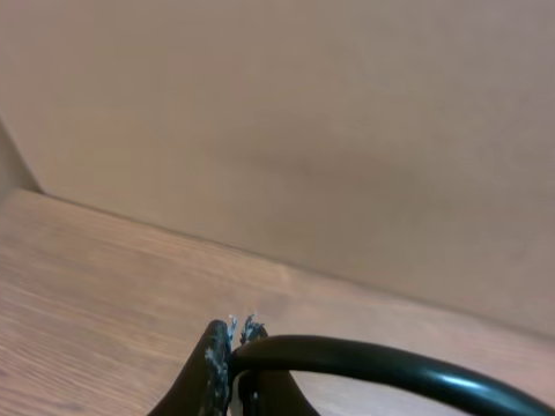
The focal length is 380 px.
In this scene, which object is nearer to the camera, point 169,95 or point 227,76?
point 227,76

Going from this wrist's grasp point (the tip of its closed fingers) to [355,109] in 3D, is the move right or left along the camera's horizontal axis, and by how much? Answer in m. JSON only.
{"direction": "right", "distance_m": 0.077}

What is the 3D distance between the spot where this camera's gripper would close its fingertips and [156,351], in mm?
403

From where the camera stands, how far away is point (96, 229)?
56.5 centimetres

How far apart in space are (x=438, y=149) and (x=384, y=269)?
19.0 centimetres

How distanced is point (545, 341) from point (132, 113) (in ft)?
1.832

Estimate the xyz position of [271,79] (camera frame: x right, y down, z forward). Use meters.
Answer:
(-0.006, -0.116, 0.338)

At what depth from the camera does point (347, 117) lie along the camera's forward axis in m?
0.344

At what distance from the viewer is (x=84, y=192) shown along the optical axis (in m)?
0.572

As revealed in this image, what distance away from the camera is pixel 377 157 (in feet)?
1.199

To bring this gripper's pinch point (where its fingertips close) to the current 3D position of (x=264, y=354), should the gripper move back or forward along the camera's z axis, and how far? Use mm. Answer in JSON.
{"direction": "back", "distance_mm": 22}

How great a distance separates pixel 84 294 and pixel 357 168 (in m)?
0.393

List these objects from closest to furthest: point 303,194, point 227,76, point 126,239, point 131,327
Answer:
point 227,76 → point 303,194 → point 131,327 → point 126,239

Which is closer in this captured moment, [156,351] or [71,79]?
[71,79]

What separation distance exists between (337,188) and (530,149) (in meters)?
0.169

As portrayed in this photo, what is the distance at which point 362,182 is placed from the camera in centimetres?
39.3

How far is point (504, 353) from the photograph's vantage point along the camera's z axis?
1.530 ft

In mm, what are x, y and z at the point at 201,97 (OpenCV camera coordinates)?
(-77, -112, 375)

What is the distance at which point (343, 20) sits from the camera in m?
0.285

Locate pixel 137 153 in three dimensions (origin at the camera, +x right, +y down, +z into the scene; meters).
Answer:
(-0.180, -0.071, 0.467)

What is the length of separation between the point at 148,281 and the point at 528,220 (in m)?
0.445

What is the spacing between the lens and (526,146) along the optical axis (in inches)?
12.45

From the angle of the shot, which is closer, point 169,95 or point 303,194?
point 169,95

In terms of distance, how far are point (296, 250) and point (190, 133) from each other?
20.8 centimetres

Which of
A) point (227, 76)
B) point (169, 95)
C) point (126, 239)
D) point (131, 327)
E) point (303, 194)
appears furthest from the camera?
point (126, 239)

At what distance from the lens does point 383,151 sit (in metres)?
0.359

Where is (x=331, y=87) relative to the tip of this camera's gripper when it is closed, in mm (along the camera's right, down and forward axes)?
(55, -138, 233)
